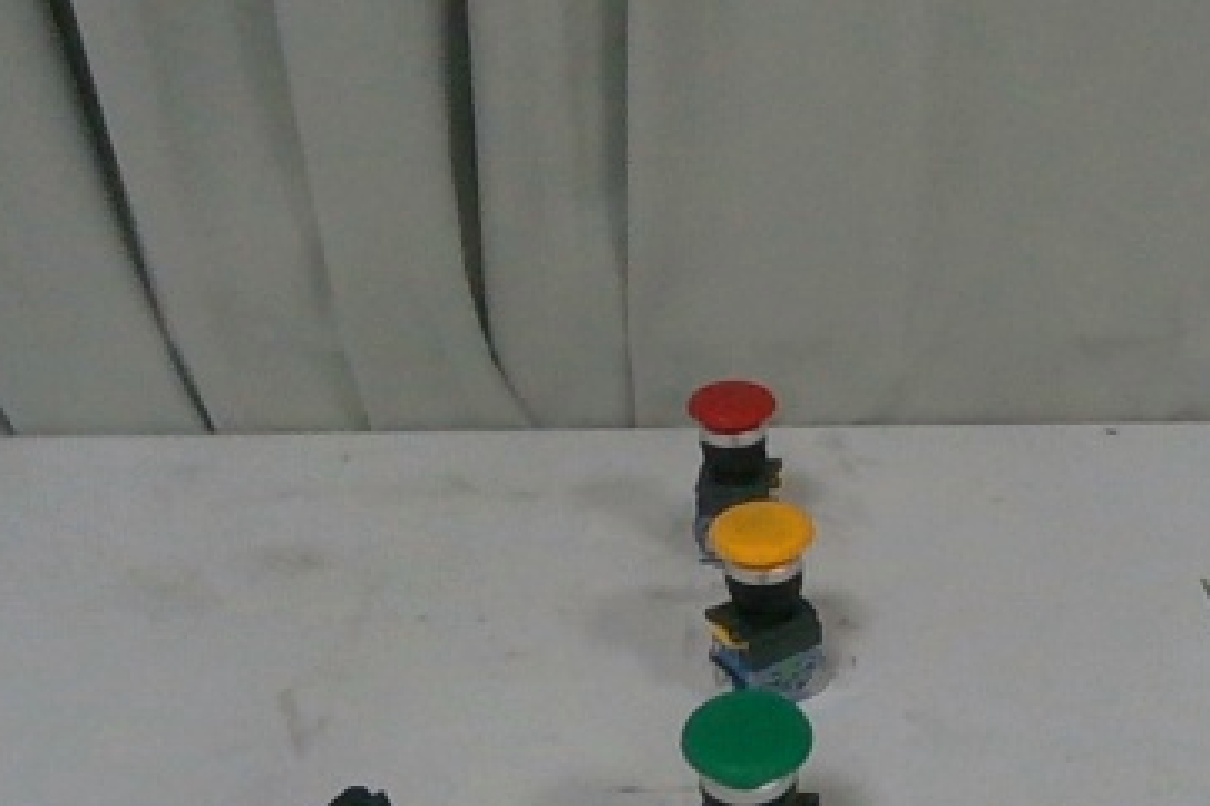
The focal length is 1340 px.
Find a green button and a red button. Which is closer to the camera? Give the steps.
Green button: pixel (747, 737), depth ≈ 38.5 cm
Red button: pixel (730, 409), depth ≈ 57.1 cm
Comparison: 38.5 < 57.1
Answer: green button
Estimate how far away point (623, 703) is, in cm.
52.1
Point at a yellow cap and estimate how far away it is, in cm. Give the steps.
Location: (753, 536)
Opposite edges: (710, 536), (813, 536)
Apparent size = 813 - 710 = 103 px
Physical size ≈ 3.8 cm
Depth = focal length · physical size / apparent size = 1340 · 3.8 / 103 = 49.4 cm
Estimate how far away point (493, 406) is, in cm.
70.4
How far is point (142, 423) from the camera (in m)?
0.72
